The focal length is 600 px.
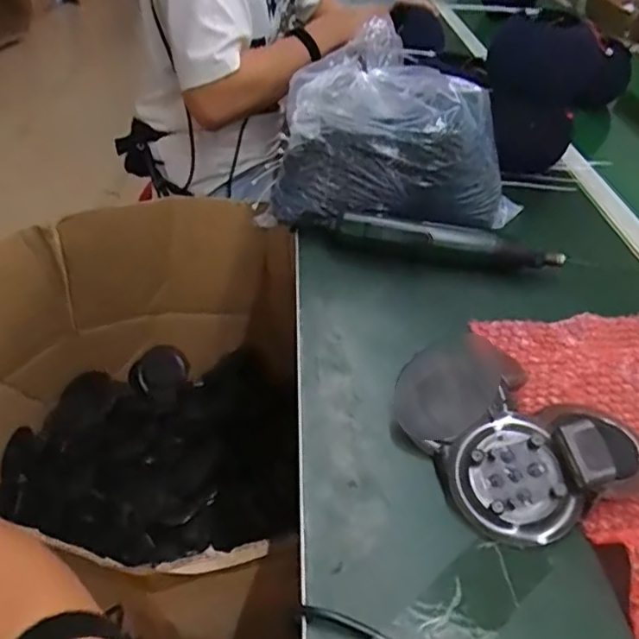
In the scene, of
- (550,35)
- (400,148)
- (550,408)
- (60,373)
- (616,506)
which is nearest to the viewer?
(616,506)

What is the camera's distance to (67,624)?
0.973 feet

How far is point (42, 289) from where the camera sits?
2.965ft

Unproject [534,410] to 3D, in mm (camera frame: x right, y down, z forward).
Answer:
(172, 73, 481)

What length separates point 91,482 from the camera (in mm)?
958

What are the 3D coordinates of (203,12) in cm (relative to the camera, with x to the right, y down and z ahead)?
(-15.9, -42.1, 82.2)

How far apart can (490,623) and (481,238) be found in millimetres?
387

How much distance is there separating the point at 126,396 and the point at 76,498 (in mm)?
189

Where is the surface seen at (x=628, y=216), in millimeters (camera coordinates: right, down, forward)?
(377, -126, 732)

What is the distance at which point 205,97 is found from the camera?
0.875 meters

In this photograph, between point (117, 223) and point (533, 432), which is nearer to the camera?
point (533, 432)

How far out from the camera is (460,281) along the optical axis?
25.52 inches

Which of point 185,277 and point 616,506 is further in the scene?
point 185,277

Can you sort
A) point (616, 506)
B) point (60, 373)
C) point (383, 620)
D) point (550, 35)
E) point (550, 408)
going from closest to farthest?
1. point (383, 620)
2. point (616, 506)
3. point (550, 408)
4. point (550, 35)
5. point (60, 373)

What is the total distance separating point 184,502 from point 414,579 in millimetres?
709

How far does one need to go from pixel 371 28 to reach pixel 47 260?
54.2 centimetres

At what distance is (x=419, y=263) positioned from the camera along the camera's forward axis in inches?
24.80

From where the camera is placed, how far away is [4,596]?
33.5 centimetres

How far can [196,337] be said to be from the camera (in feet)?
3.437

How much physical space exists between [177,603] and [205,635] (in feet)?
0.269

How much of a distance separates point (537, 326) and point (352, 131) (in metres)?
0.278

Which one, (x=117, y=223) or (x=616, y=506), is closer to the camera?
(x=616, y=506)

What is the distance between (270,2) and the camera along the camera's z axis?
3.113 feet
